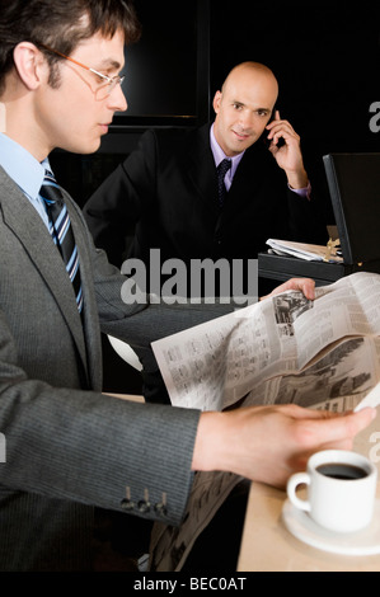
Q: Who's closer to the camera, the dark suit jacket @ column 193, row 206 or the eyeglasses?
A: Comparing the dark suit jacket @ column 193, row 206 with the eyeglasses, the nearer to the camera is the eyeglasses.
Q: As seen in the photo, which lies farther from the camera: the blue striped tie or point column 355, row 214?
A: As for the blue striped tie and point column 355, row 214, the farther away is point column 355, row 214.
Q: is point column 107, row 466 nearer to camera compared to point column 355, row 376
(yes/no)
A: Yes
